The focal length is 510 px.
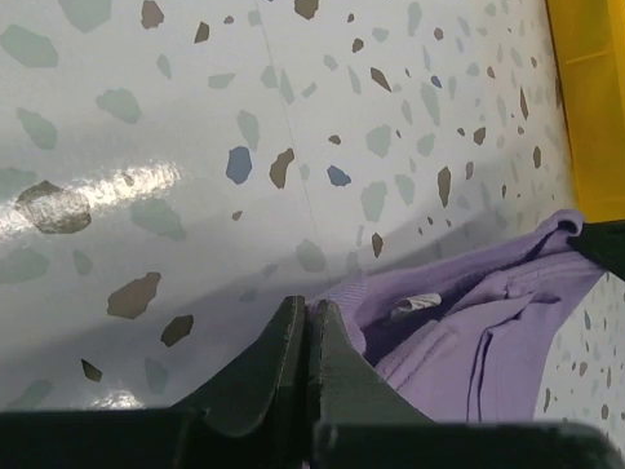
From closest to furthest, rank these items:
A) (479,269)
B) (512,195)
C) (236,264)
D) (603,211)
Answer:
(236,264), (479,269), (512,195), (603,211)

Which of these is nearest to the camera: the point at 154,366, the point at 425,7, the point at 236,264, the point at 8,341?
the point at 8,341

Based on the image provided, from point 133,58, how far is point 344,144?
0.106m

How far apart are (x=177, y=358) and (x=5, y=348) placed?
5.5 cm

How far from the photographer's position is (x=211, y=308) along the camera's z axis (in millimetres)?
194

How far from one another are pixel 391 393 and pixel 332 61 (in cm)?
19.6

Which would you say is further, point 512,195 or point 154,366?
point 512,195

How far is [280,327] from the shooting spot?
0.115m

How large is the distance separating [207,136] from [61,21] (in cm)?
6.0

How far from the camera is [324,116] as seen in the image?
23.8cm

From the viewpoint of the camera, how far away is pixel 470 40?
13.10 inches

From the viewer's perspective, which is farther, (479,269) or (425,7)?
(425,7)

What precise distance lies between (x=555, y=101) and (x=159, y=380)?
0.402m

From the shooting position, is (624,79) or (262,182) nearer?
(262,182)

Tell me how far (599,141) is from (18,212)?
0.432m

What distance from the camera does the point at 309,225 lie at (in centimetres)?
23.0

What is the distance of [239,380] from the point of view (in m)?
0.087

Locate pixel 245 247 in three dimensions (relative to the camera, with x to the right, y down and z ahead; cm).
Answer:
(-2.7, 0.5, 20.6)

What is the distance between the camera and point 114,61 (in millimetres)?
173

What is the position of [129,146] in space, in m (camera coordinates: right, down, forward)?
(-0.063, -0.030, 0.175)

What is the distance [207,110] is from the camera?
0.196 meters

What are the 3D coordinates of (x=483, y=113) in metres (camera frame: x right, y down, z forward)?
(0.119, -0.084, 0.341)

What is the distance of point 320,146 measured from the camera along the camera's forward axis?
0.236m
